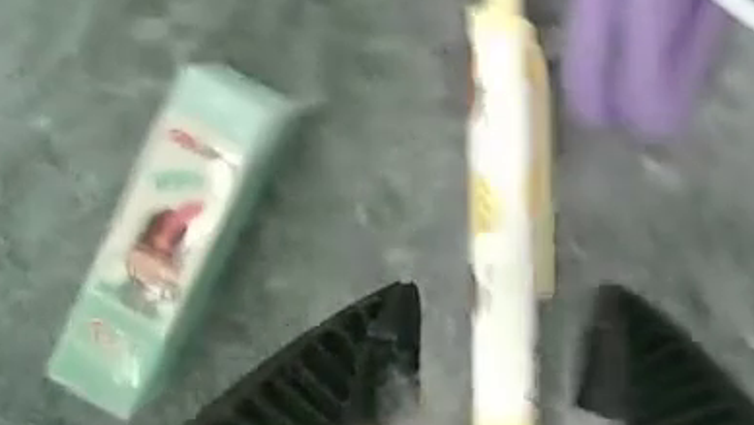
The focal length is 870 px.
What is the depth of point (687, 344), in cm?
12.0
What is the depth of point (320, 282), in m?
0.161
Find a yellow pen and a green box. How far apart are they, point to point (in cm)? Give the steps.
Yellow pen: pixel (504, 150), depth ≈ 14.7 cm
Green box: pixel (167, 233), depth ≈ 15.1 cm
Offset in the image plane ≈ 6.0 cm
Depth offset = 15.1 − 14.7 = 0.4 cm
Total distance = √(offset in the image plane² + depth offset²) = √(6.0² + 0.4²) = 6.0 cm
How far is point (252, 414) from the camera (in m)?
0.103
